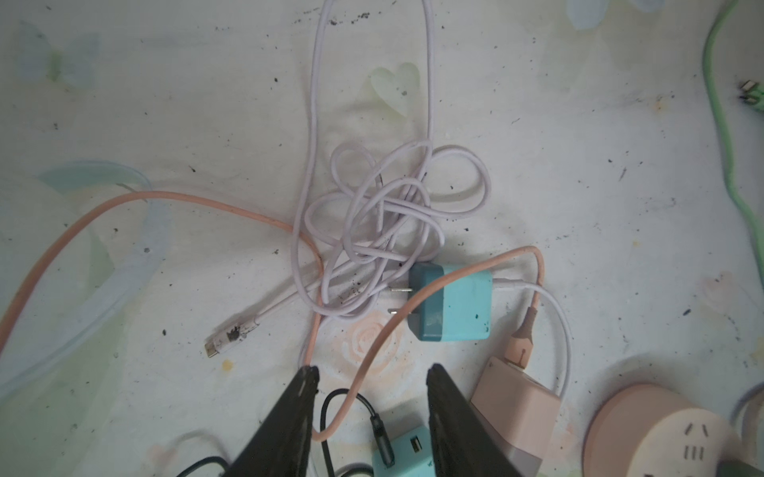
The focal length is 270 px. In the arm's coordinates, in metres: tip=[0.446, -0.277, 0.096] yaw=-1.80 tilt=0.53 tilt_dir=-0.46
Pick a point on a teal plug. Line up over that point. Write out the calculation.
Teal plug: pixel (455, 306)
Spot straight below the gripper: (354, 322)
Offset right in the picture ≈ 0.057 m
Offset up in the picture ≈ 0.012 m
Picture right, in the arm's axes = (cos(yaw), sin(yaw)) = (cos(-1.80), sin(-1.80)) = (-0.227, -0.974)
Picture up, in the arm's axes = (-sin(yaw), cos(yaw)) = (0.974, -0.227)
Move = offset right · picture right + offset up · picture up = 0.057 · (-0.227, -0.974) + 0.012 · (0.974, -0.227) = (-0.001, -0.058) m
Goal = tip + move = (0.446, -0.277) + (-0.001, -0.058) = (0.445, -0.335) m
Distance to move = √((-0.001)² + (-0.058)²) = 0.058 m
Lined up to begin with (within 0.02 m)? 0.058 ≥ 0.02, so no
